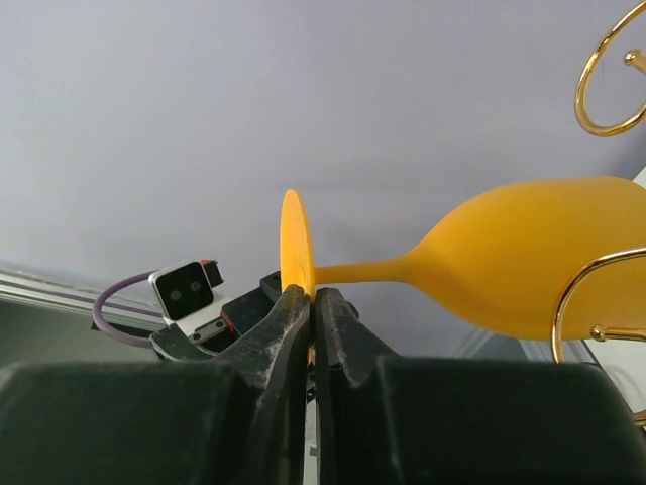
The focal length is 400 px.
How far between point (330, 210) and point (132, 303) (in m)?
0.376

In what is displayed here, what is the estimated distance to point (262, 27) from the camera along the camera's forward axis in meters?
0.419

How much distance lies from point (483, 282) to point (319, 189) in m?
0.393

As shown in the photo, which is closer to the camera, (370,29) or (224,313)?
(224,313)

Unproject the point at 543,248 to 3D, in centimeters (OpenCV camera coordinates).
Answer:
(9.2, 0.4, 16.2)

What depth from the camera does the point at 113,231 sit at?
0.580 meters

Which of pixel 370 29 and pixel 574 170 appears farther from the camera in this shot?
pixel 574 170

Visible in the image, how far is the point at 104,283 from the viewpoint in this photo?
0.642m

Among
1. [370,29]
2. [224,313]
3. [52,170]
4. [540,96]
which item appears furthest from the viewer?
[52,170]

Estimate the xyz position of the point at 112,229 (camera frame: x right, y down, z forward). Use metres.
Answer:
(-0.305, -0.014, 0.577)

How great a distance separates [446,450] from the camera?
0.029 m

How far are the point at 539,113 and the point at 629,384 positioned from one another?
333 mm

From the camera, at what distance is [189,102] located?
46.6cm

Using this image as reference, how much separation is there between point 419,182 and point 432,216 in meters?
0.064

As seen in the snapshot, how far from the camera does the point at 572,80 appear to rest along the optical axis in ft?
1.502

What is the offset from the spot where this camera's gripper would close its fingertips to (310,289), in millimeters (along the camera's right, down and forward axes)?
(-1, -3, -23)

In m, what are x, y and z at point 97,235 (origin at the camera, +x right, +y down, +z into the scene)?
(-0.331, -0.005, 0.583)

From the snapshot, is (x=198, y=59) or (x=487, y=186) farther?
(x=487, y=186)

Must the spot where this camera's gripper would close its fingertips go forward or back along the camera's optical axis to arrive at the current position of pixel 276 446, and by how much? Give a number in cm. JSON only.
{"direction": "back", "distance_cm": 9.5}

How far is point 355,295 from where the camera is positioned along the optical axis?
667 mm

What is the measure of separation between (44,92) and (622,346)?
0.748 metres

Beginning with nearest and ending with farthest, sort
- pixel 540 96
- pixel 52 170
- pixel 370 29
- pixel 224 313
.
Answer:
pixel 224 313 → pixel 370 29 → pixel 540 96 → pixel 52 170

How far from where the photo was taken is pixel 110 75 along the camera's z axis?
448mm

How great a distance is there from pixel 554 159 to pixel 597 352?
0.829ft

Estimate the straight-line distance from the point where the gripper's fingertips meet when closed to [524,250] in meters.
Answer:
0.089

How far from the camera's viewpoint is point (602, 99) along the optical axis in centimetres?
47.2

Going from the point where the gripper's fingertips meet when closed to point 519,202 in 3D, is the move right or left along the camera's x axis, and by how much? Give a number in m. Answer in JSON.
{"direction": "right", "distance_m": 0.091}
